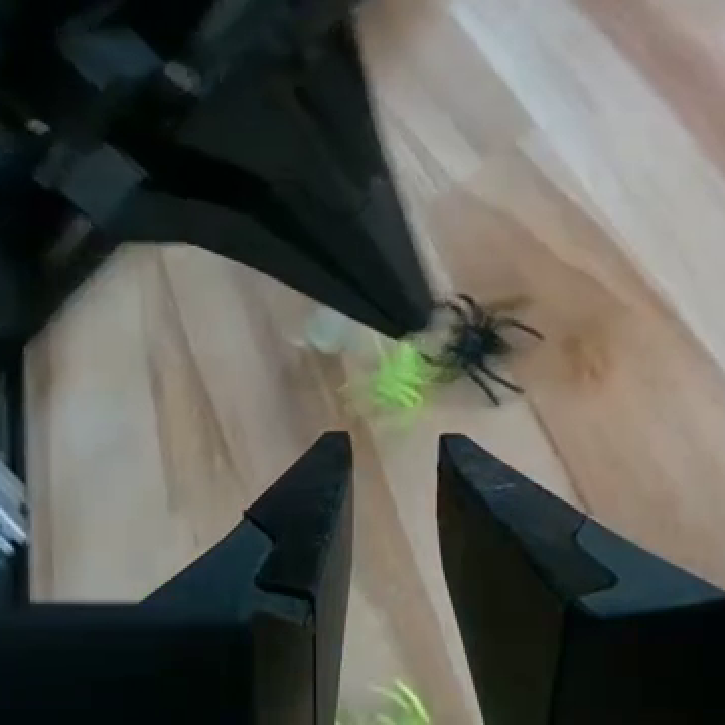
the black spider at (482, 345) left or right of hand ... right
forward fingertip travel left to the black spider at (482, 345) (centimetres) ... 7.2
